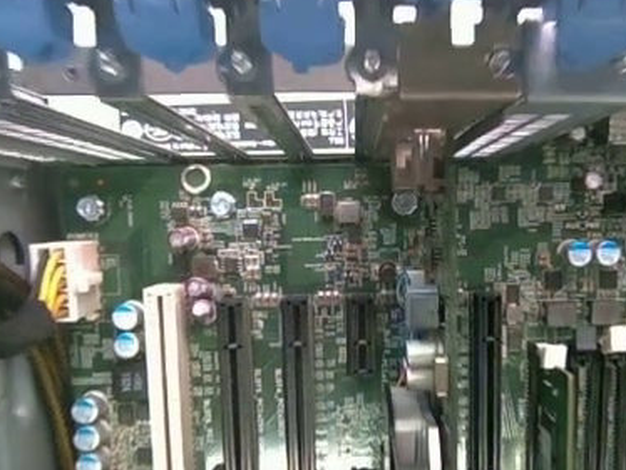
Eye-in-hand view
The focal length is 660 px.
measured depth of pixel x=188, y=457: 21 centimeters
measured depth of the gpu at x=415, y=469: 15 centimeters
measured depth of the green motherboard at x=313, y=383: 22 centimeters
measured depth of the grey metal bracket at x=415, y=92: 10 centimeters
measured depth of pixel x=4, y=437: 20 centimeters
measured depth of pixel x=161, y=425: 21 centimeters
